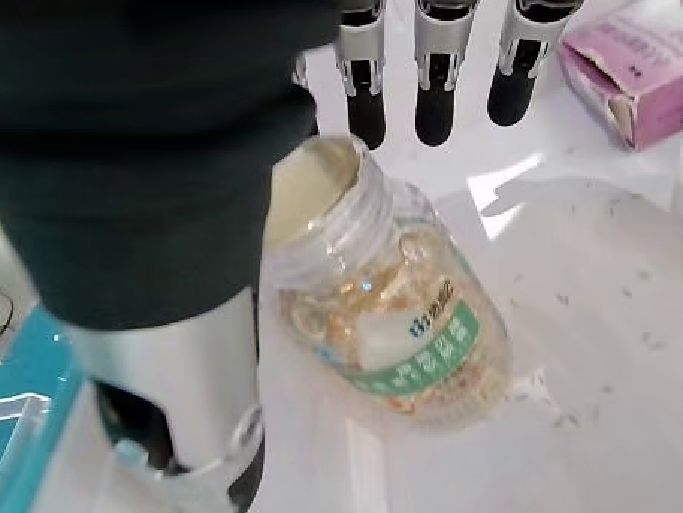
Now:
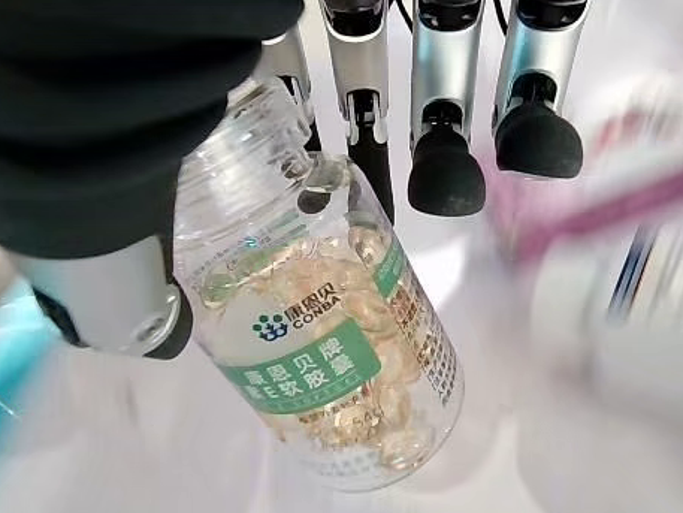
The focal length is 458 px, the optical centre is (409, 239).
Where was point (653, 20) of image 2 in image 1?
out of view
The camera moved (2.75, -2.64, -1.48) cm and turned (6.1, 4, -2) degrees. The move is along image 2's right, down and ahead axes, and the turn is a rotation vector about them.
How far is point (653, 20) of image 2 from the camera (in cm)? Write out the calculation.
Match in image 1: out of view, so can't triangulate
Depth ≈ 21.5 cm
